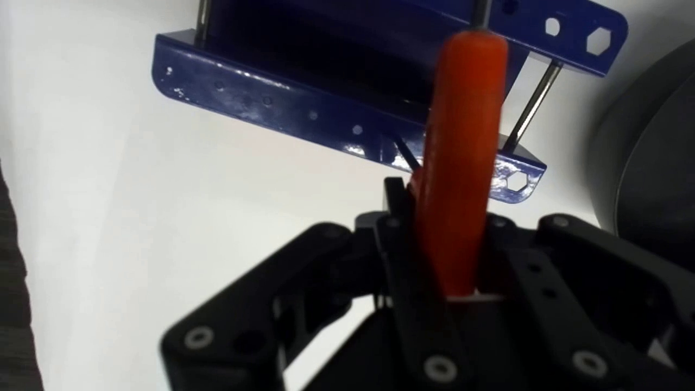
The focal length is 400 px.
Operator: Say the depth of pixel (84,20). Answer in inches. A rough figure will do. Say it as you would aloud.
Robot: Ten inches
Operator: How far does the camera sit from pixel (214,179)? Answer in inches. A rough figure will do. Say it as you would aloud.
Robot: Twelve inches
Operator: Find the blue rack-like block and give the pixel.
Robot: (283,106)
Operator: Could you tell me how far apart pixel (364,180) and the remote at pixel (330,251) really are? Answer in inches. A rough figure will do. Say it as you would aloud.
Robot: Can't see any remote
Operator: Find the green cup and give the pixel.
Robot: No green cup in view
